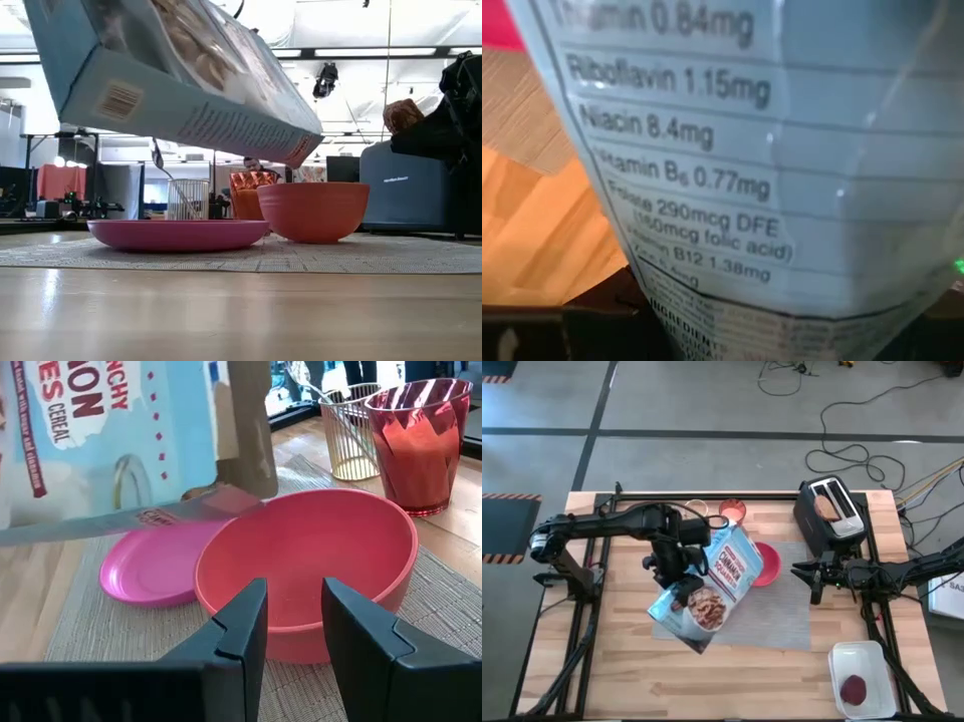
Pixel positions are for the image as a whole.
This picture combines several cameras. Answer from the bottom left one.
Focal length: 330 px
To center the orange drink at [417, 441] on the tool axis, the gripper moves 11.7 centimetres to the right and 3.9 centimetres up.
To be in line with the bowl at [307, 568], the fingertips should slide 2.1 centimetres to the right.
Projected onto the approach axis, the distance from the fingertips to the bowl at [307, 568] comes to 17.0 centimetres.
